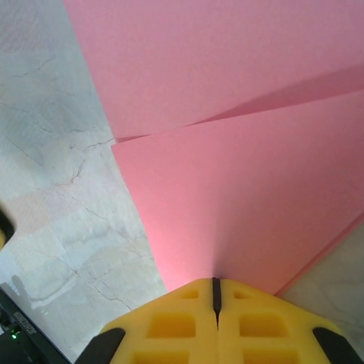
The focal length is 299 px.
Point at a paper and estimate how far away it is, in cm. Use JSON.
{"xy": [277, 151], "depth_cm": 6.4}
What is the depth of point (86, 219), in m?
0.138
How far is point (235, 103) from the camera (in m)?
0.066
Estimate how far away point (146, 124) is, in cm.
8.8
